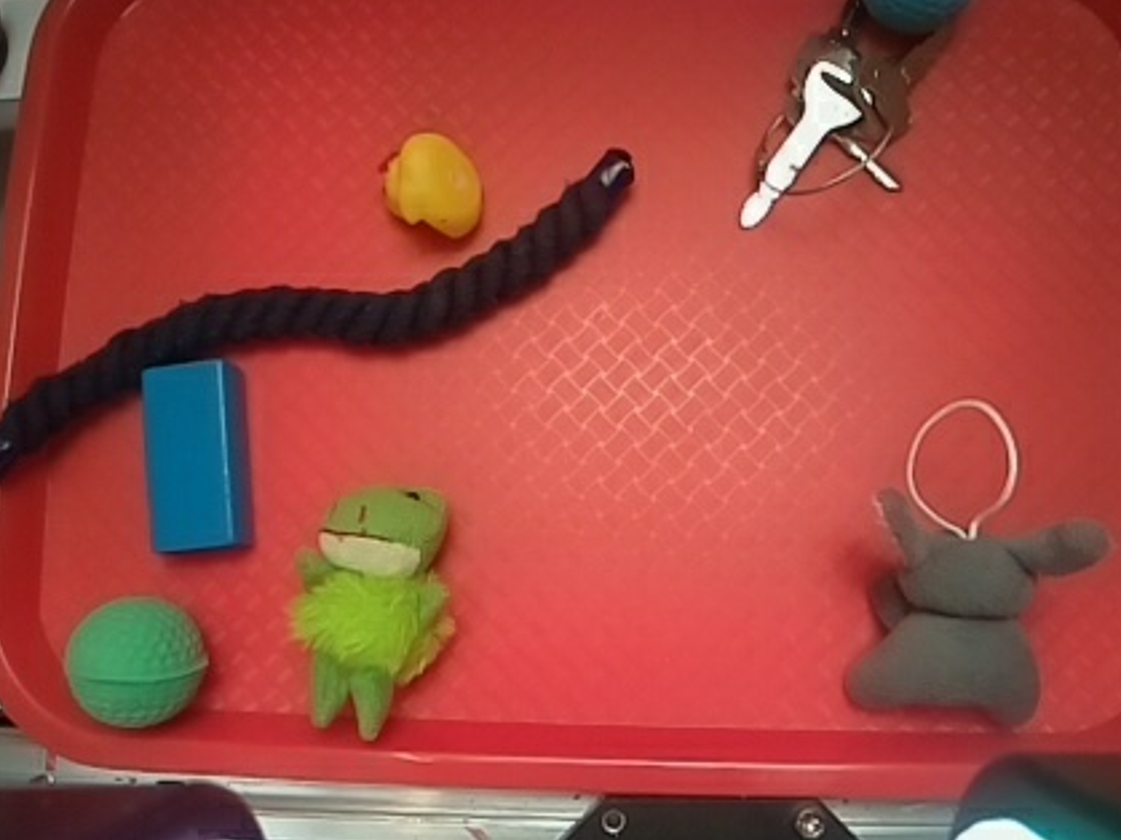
Would moving the plush toy a bit to the left, as the camera sees it, bring it sideways closer to the block seen at (201, 458)?

yes

Would a gripper starting at the left edge of the image have less or more risk of hitting the block seen at (201, 458) than one at the right edge?

more

If I want to set a napkin beside the plush toy on the side facing the green ball, which side of the plush toy is that in the image, left or right?

left

If the goal is to get the green ball farther from the photo's vertical midline, should I tap its left or right side?

right

